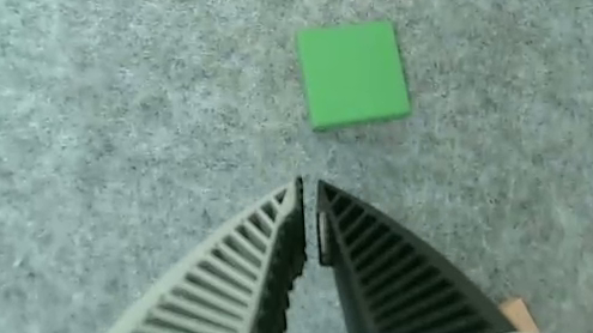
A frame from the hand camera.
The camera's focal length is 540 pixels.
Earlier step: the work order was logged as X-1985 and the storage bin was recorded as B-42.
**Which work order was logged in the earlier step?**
The work order logged was X-1985.

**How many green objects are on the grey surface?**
Just one.

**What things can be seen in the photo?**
A green square block, two ridged gripper fingers, part of a tan object, and a speckled grey surface.

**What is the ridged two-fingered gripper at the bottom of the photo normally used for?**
It is used for grasping and holding objects.

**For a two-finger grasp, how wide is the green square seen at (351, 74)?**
About 33 millimetres, judging by the image.

